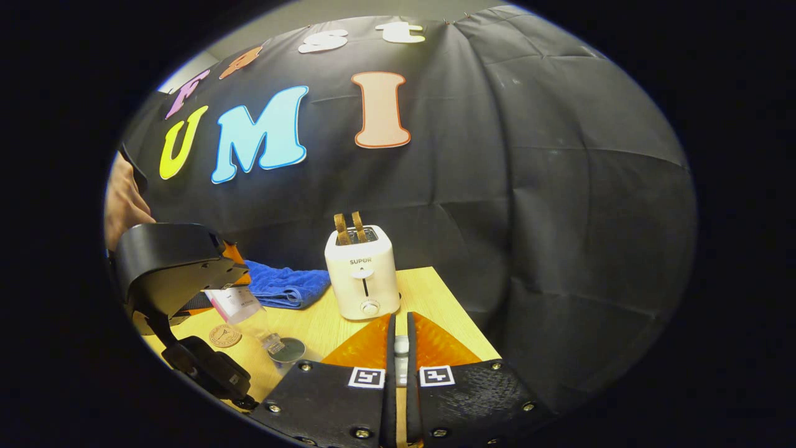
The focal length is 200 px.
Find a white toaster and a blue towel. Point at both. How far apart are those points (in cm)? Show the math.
White toaster: pixel (360, 263), depth ≈ 33.3 cm
Blue towel: pixel (286, 288), depth ≈ 41.0 cm
Gap in the image plane ≈ 22.9 cm
Depth gap = 41.0 - 33.3 = 7.7 cm
Total distance = √(gap in the image plane² + depth gap²) = √(22.9² + 7.7²) = 24.2 cm
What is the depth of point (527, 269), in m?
0.419
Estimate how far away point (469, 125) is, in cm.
49.7
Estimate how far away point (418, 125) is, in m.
0.530
